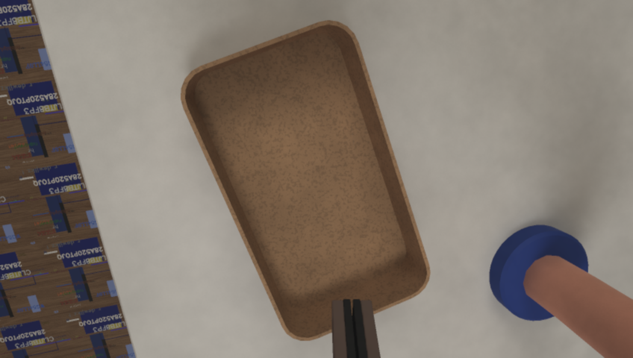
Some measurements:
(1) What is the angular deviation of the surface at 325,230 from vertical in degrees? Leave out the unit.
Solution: 90
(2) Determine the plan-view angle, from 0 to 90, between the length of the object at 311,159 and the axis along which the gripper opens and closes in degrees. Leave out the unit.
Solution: 70
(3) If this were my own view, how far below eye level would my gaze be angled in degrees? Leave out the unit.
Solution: 74
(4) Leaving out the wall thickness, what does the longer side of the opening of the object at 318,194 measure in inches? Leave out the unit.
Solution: 8
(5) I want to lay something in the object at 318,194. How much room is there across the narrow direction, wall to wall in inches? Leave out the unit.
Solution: 5
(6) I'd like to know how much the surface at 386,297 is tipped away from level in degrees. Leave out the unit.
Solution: 90
